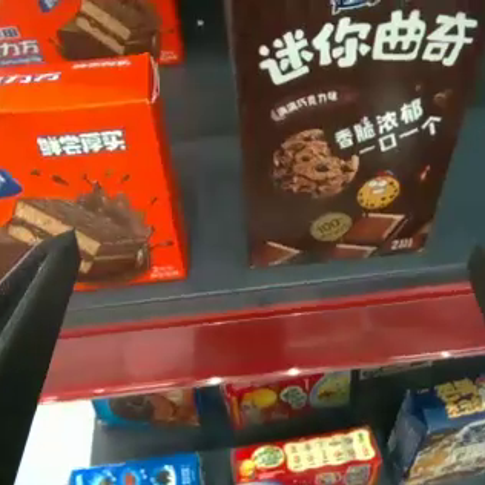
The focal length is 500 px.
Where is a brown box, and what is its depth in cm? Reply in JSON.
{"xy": [358, 68], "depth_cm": 17.8}
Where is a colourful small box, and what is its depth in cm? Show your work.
Position in the image: (303, 470)
Edge pixels: (236, 482), (380, 458)
Size in pixels = √((380 - 236)² + (482 - 458)²) = 146 px
Physical size ≈ 14.6 cm
Distance = focal length · physical size / size in pixels = 500 · 14.6 / 146 = 50.0 cm
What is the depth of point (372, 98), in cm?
18.8
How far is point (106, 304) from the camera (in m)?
0.25
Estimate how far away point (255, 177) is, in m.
0.21
